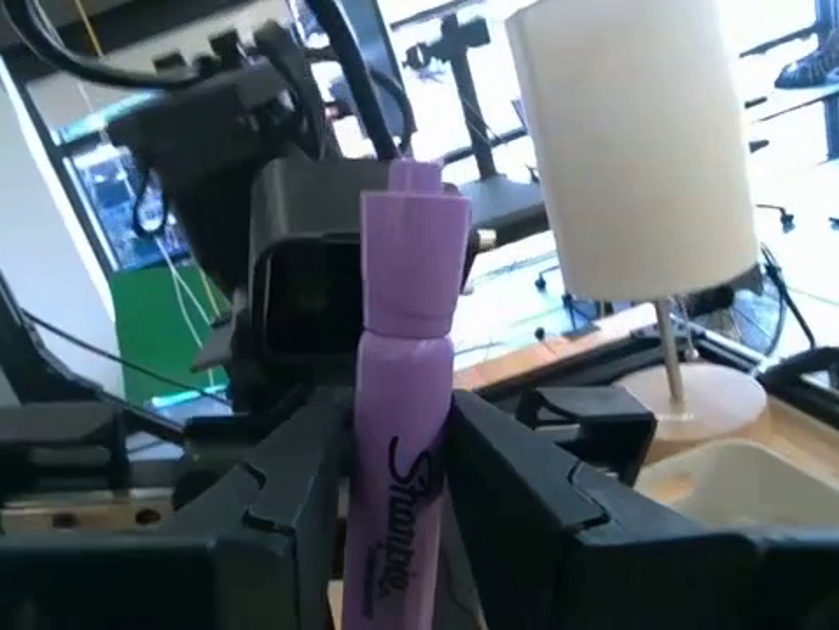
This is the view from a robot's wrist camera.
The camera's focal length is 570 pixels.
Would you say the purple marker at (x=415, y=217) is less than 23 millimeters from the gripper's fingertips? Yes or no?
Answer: no
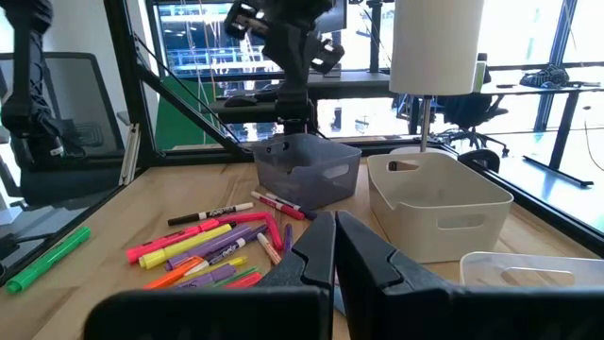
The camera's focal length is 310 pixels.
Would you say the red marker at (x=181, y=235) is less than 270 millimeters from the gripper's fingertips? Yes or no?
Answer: no
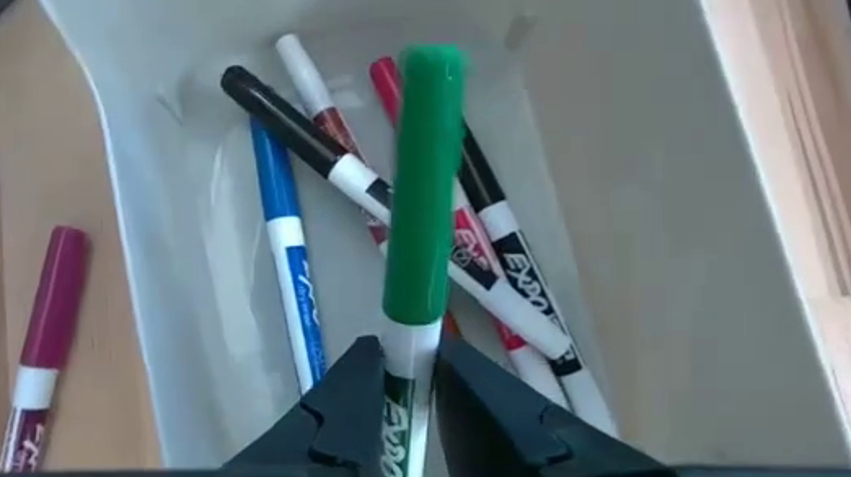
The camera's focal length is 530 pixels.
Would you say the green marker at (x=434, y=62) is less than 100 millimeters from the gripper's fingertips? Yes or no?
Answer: yes
